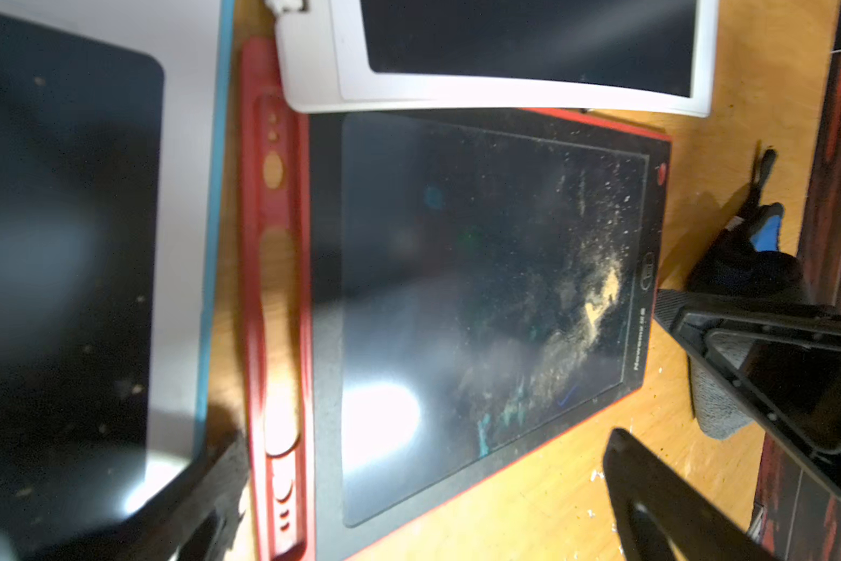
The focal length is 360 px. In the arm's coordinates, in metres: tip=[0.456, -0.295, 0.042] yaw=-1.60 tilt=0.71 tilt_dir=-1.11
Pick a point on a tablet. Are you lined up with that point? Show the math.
Tablet: at (62, 22)
Going straight down, the gripper lands at: (370, 401)
Offset right in the picture ≈ -0.061 m
Offset up in the picture ≈ 0.090 m
Picture right, in the arm's axes = (cos(yaw), sin(yaw)) = (cos(-1.60), sin(-1.60)) = (-0.029, -1.000)
Picture up, in the arm's axes = (-sin(yaw), cos(yaw)) = (1.000, -0.029)
Move = offset right × picture right + offset up × picture up = -0.061 × (-0.029, -1.000) + 0.090 × (1.000, -0.029) = (0.092, 0.058) m
Target = tip + move = (0.456, -0.295) + (0.092, 0.058) = (0.548, -0.237) m
Distance to move = √(0.092² + 0.058²) = 0.109 m
Lined up (within 0.02 m)? 0.109 ≥ 0.02, so no
